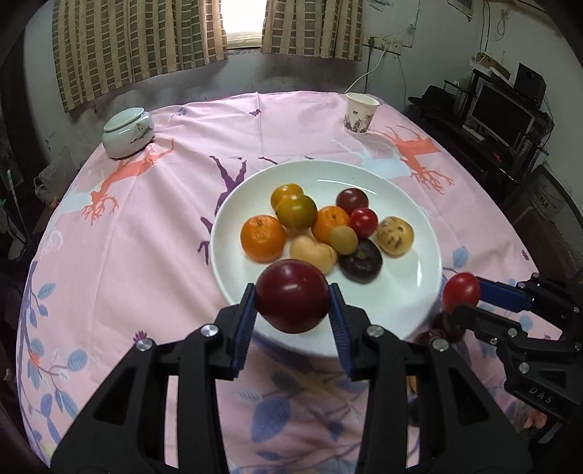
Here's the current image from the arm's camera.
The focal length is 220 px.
* **camera-to-pixel (169, 280) distance:** 218 mm
* **pixel (432, 243) depth (from camera):** 231 mm
* **pixel (396, 225) range from camera:** 233 mm
* **which nearer pixel (372, 318) or pixel (116, 151):** Pixel (372, 318)
* **estimated 3D distance, pixel (372, 318) to pixel (432, 243):** 118 mm
* **pixel (304, 342) depth value:** 168 mm
